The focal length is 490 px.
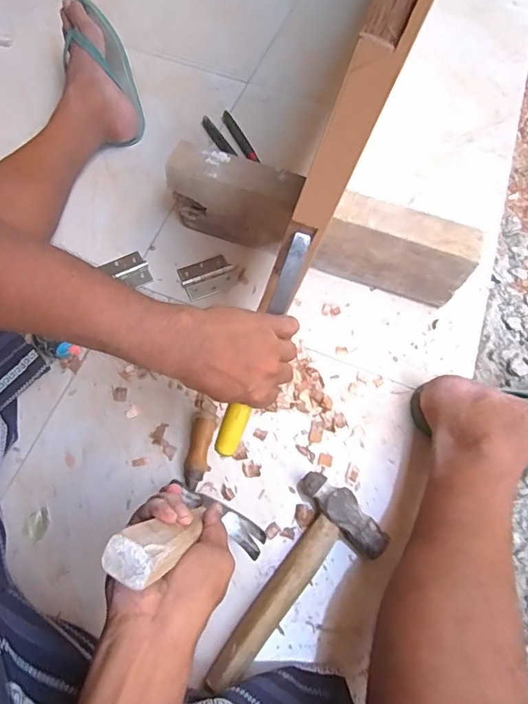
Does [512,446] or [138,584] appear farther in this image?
[512,446]

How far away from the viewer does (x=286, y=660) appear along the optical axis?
21.03 inches

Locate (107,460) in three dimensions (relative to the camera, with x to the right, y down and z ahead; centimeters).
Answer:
(-19.7, 13.2, 59.5)

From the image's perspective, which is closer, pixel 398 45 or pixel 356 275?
pixel 398 45

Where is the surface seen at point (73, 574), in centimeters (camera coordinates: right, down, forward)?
(-21.7, 24.7, 54.5)

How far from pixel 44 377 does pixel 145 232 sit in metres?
0.267

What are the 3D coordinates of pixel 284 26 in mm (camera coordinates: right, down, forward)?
(36, -670, 977)

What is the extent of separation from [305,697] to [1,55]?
1.112 metres

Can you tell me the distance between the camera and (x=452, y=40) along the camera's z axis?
1008mm

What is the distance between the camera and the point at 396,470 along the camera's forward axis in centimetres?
63.3

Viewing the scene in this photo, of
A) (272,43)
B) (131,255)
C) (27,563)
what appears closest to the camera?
(27,563)

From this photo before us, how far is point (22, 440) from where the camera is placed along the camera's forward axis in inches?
23.46

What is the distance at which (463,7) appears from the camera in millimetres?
1067

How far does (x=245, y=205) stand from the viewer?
686mm

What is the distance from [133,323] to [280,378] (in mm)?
155

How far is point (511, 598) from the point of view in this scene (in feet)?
1.512

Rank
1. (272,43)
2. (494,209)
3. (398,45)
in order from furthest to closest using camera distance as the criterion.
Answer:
(272,43)
(494,209)
(398,45)

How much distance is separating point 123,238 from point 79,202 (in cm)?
11.1

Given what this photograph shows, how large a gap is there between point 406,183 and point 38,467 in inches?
27.89

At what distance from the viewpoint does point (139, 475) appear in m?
0.592

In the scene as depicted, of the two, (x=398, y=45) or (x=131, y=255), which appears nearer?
(x=398, y=45)

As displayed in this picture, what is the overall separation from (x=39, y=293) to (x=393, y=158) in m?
0.693

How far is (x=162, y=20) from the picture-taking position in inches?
37.13
